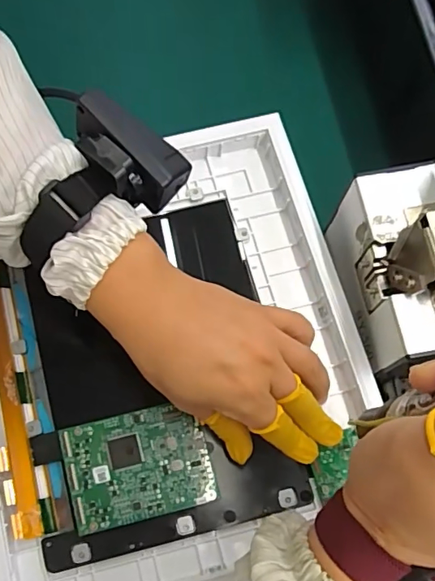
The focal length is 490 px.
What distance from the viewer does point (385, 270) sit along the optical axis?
0.323 meters

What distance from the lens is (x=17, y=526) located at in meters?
0.278

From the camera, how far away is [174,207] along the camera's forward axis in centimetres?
39.4

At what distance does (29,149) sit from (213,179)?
172mm

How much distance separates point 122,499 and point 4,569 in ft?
0.276

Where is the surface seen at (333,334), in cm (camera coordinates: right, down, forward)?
(8.1, 3.3, 35.2)

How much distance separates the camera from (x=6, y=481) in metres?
0.288

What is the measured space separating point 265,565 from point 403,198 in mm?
242

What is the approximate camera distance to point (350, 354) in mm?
341

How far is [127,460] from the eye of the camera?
30.4cm

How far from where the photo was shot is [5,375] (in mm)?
321

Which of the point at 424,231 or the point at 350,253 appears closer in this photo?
the point at 424,231

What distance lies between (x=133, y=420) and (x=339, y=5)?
42.4 centimetres

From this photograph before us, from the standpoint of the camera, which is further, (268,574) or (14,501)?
(14,501)

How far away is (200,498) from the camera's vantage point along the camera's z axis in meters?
0.298

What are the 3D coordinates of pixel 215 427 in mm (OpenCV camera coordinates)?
(-2, 88, 302)

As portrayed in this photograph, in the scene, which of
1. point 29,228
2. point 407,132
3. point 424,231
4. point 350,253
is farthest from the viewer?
point 407,132

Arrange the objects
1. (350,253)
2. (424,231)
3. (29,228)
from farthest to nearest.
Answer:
1. (350,253)
2. (424,231)
3. (29,228)

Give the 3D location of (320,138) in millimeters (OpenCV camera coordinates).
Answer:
(98, -142, 520)

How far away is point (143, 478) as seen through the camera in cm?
30.0

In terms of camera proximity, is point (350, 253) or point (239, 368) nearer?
point (239, 368)

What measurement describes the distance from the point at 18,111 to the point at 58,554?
0.260m

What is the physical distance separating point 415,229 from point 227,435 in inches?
6.59
